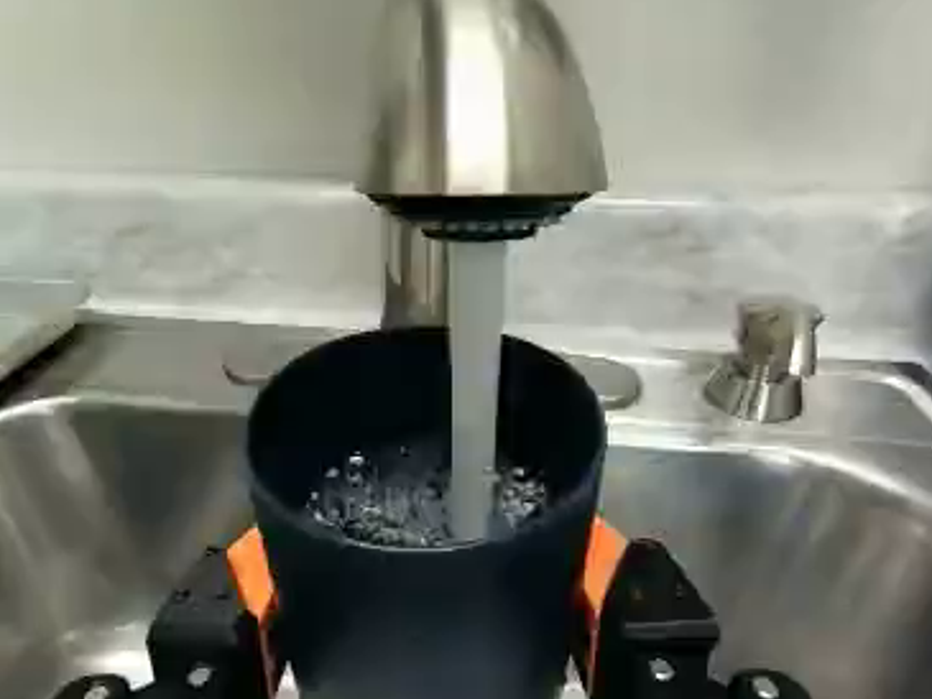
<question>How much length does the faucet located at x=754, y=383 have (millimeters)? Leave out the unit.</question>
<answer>68</answer>
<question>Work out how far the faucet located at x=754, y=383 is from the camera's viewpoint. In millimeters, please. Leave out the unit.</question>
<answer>342</answer>
